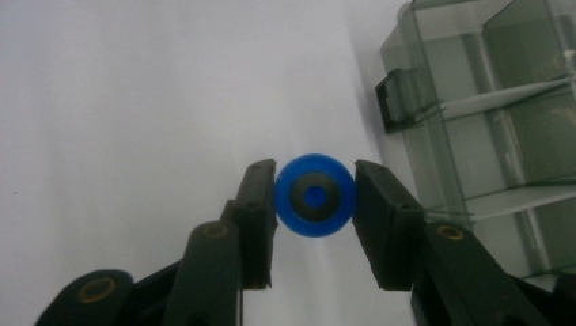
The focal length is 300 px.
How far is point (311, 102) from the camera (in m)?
0.162
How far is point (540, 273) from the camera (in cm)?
16.2
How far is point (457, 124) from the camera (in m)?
0.167
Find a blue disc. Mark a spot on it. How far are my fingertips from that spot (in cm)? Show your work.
Where the fingertips would meet: pixel (310, 180), depth: about 11.2 cm
Blue disc: pixel (310, 165), depth: about 8.5 cm
Forward = object depth - fingertip depth = 8.5 - 11.2 = -2.7 cm
Right of the fingertips: about -0.2 cm
Down from the fingertips: about -0.6 cm
Total distance = sqrt(forward^2 + right^2 + down^2) = sqrt((-2.7)^2 + (-0.2)^2 + (-0.6)^2) = 2.8 cm
